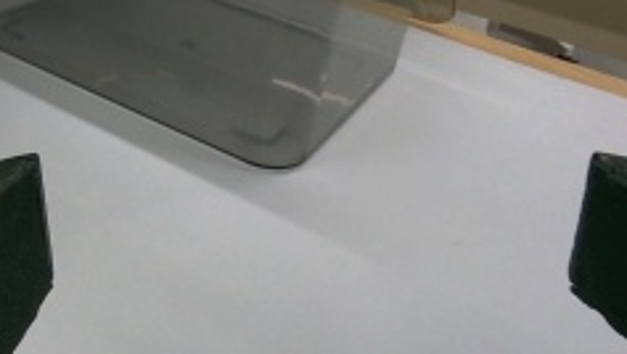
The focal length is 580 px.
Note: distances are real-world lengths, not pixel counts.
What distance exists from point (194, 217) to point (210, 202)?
12 mm

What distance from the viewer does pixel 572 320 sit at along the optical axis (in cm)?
22.1

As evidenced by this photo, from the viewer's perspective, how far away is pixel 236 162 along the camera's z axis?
26.1 cm

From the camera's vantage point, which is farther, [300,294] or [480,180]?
[480,180]

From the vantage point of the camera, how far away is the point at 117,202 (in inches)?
8.83

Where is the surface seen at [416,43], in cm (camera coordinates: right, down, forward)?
(7.2, -9.6, 41.3)

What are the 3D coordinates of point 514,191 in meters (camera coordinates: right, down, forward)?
(0.094, 0.006, 0.283)

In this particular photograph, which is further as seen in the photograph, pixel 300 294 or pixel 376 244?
pixel 376 244

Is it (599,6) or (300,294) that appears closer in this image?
(300,294)

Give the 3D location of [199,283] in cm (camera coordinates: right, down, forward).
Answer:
(-4.0, 3.7, 20.0)

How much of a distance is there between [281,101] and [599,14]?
131.4 centimetres

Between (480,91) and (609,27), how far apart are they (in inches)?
45.56

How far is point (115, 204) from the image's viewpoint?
223 millimetres

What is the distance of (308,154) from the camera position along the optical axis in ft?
0.88

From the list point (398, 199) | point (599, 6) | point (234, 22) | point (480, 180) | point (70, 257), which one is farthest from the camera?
point (599, 6)

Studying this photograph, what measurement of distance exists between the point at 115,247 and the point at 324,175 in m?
0.10

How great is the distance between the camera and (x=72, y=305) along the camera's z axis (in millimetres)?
182

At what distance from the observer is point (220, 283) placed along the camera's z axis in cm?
20.2

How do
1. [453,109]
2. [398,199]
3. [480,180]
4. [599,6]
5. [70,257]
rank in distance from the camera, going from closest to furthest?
[70,257] → [398,199] → [480,180] → [453,109] → [599,6]

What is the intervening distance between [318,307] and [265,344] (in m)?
0.03

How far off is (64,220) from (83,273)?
0.03 meters

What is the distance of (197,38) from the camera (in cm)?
23.5

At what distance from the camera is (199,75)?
9.66 inches
